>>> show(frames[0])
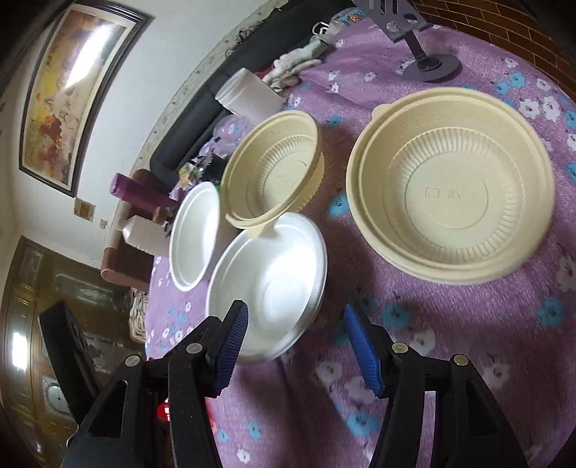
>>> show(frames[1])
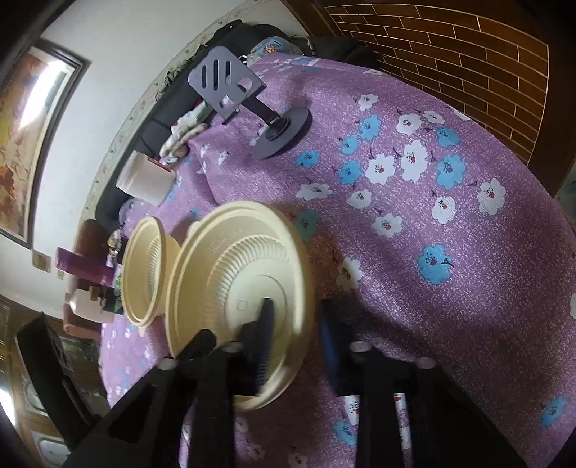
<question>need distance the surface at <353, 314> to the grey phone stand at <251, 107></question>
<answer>The estimated distance from the grey phone stand at <251, 107> to the surface at <353, 314> is 0.222 m.</answer>
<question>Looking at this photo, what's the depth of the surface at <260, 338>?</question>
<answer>The z-distance from the camera to the surface at <260, 338> is 0.090 m.</answer>
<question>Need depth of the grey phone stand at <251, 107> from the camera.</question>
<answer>The scene depth at the grey phone stand at <251, 107> is 0.204 m.</answer>
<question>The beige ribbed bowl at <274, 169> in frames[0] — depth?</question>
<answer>The beige ribbed bowl at <274, 169> in frames[0] is at a depth of 0.279 m.</answer>
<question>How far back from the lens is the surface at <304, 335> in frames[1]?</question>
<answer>From the lens, the surface at <304, 335> in frames[1] is about 0.097 m away.</answer>
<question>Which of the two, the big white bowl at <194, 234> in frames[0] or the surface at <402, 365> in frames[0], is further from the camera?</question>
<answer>Of the big white bowl at <194, 234> in frames[0] and the surface at <402, 365> in frames[0], the one sitting further away is the big white bowl at <194, 234> in frames[0].</answer>
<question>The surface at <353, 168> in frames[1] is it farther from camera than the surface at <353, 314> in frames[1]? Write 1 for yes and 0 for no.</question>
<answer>1</answer>
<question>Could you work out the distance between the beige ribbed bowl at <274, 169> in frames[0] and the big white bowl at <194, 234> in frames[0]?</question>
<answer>The real-world distance between the beige ribbed bowl at <274, 169> in frames[0] and the big white bowl at <194, 234> in frames[0] is approximately 0.166 m.</answer>
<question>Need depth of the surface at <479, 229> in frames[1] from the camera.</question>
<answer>The surface at <479, 229> in frames[1] has a depth from the camera of 0.090 m.</answer>
